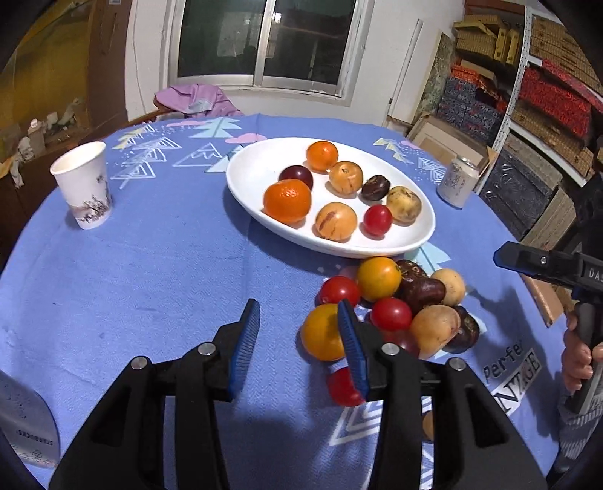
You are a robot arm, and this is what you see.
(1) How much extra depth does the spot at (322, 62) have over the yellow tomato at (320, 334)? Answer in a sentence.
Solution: The spot at (322, 62) is farther from the camera than the yellow tomato at (320, 334) by 99.3 centimeters.
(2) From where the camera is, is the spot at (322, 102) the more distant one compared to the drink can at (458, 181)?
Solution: yep
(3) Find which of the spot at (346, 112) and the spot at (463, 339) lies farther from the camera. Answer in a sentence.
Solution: Seen from the camera, of the spot at (346, 112) and the spot at (463, 339) the further one is the spot at (346, 112).
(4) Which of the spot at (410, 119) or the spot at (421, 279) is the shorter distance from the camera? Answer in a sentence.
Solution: Of the spot at (410, 119) and the spot at (421, 279), the shallower in depth is the spot at (421, 279).
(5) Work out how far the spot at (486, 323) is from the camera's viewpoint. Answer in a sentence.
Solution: The spot at (486, 323) lies at roughly 18.2 centimeters from the camera.
